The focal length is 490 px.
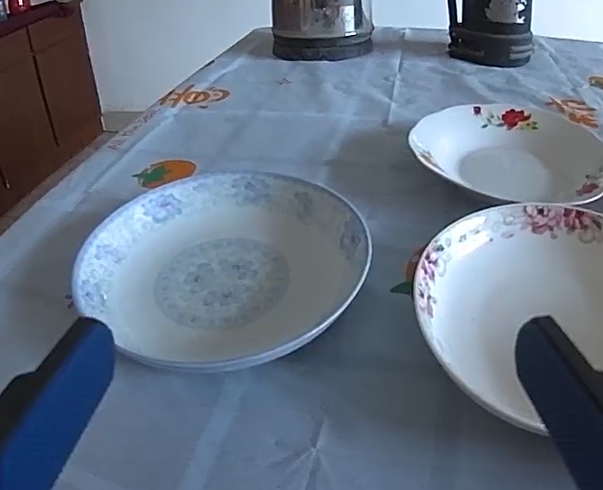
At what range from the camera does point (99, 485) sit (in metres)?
0.192

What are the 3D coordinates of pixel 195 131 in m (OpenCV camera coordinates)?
(-0.112, -0.118, 0.492)

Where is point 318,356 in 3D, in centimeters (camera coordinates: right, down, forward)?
(0.9, 5.9, 25.3)

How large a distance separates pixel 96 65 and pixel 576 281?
2.625 m

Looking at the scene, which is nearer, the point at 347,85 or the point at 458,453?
the point at 458,453

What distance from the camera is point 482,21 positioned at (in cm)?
59.5

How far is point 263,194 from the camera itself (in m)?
0.342

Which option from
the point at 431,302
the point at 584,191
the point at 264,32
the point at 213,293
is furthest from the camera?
the point at 264,32

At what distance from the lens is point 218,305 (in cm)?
28.0

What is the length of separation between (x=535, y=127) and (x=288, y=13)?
41.8 centimetres

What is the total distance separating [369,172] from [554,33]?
5.783 ft

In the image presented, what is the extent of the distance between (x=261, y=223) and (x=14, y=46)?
208.9cm

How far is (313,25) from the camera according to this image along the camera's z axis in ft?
2.145

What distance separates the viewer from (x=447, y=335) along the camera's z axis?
24.3cm

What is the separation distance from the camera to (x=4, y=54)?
1.719 meters

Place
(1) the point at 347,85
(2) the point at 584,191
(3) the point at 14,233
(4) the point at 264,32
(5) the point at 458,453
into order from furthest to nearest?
(4) the point at 264,32
(1) the point at 347,85
(3) the point at 14,233
(2) the point at 584,191
(5) the point at 458,453

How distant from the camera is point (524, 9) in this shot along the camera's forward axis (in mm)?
573

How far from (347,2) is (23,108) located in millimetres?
1877

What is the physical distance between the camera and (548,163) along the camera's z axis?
387 millimetres

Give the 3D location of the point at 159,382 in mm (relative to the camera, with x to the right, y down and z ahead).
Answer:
(-74, 74, 242)

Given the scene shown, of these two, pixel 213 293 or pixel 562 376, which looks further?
pixel 213 293

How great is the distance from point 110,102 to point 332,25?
216.6cm
